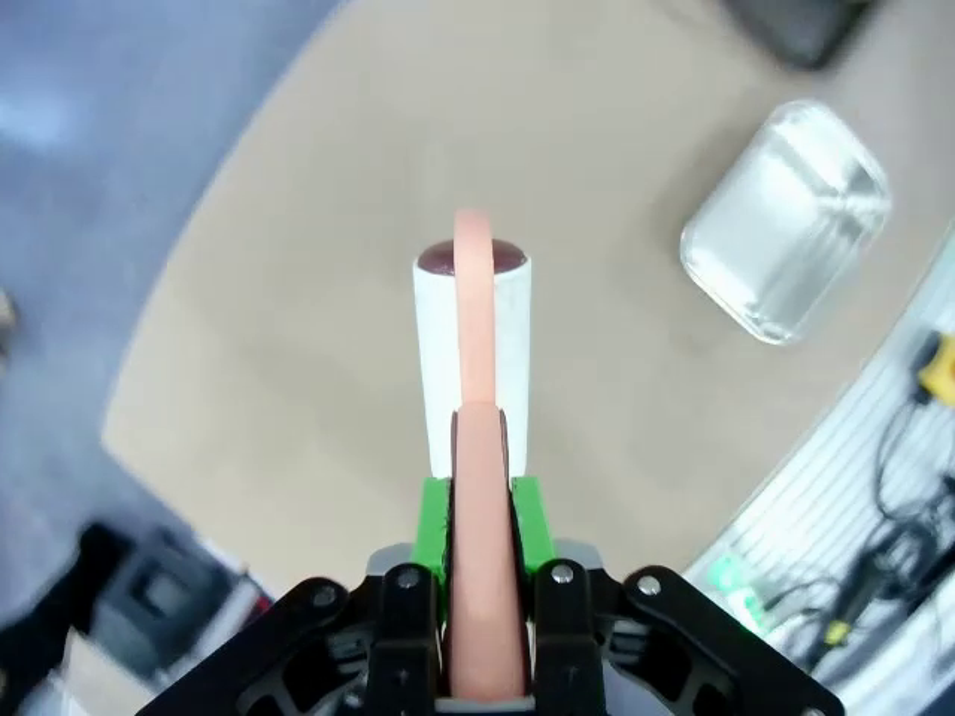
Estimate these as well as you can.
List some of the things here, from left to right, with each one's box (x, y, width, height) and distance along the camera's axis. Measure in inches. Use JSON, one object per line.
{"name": "black object", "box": [139, 559, 706, 157], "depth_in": 3.3}
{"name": "clear plastic container", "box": [680, 100, 211, 245], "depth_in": 16.1}
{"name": "black object", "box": [804, 549, 87, 122], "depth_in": 23.9}
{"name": "yellow plastic part", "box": [824, 621, 27, 26], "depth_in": 25.1}
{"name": "yellow plastic part", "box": [918, 334, 37, 73], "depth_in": 20.5}

